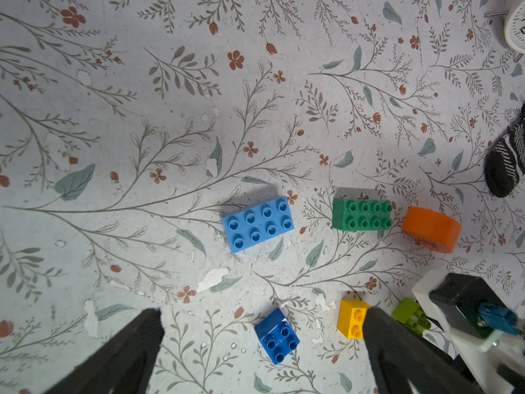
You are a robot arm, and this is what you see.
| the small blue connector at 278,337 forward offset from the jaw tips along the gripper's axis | 7.0 centimeters |
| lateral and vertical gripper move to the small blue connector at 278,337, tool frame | right: 0.9 centimeters / down: 12.4 centimeters |
